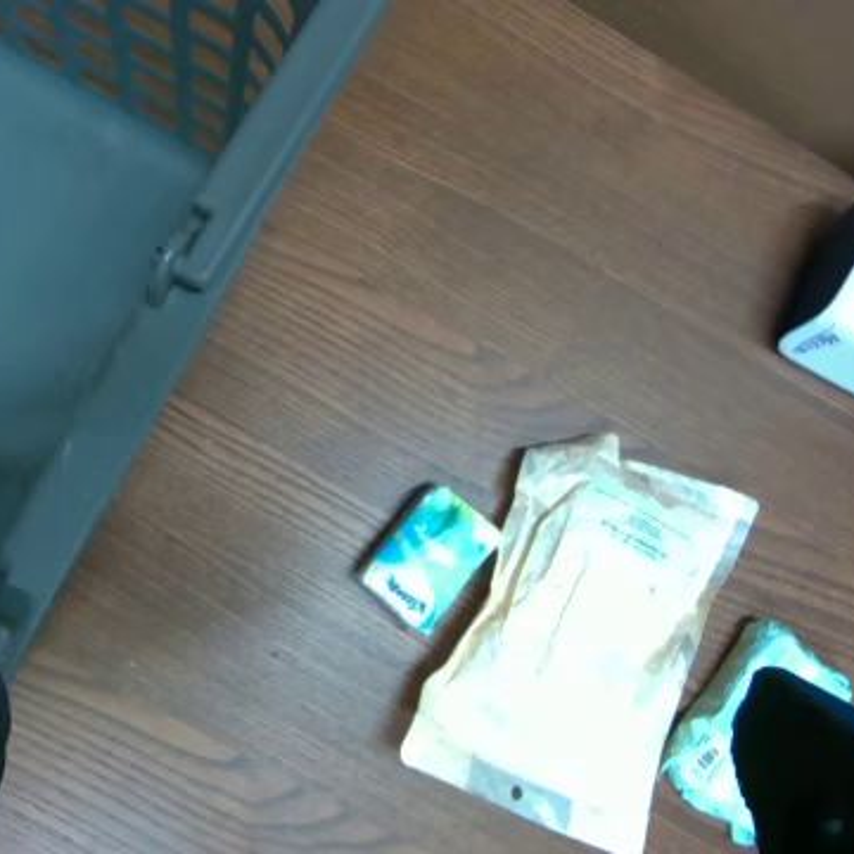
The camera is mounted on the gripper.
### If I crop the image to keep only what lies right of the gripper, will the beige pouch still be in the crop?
yes

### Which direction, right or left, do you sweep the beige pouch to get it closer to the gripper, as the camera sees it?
left

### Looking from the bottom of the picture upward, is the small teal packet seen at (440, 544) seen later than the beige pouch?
yes

